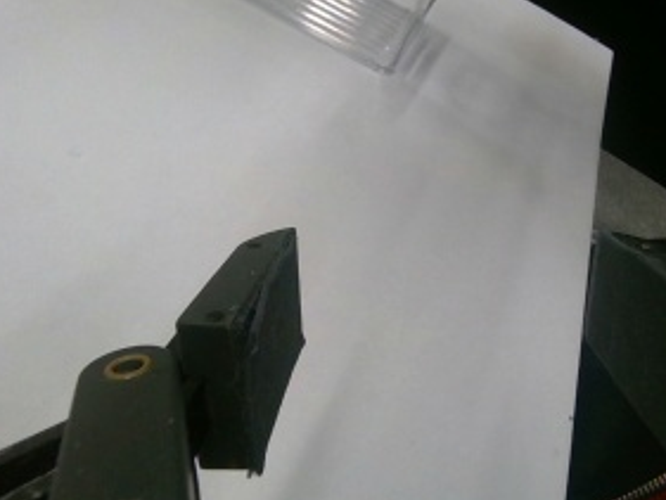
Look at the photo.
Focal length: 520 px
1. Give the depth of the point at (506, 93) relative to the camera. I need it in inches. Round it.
14 in
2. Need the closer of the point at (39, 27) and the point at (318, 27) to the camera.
the point at (39, 27)
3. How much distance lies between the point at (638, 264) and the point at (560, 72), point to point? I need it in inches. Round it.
15 in
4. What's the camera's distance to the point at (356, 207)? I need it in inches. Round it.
10 in
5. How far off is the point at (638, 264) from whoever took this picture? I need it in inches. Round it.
3 in
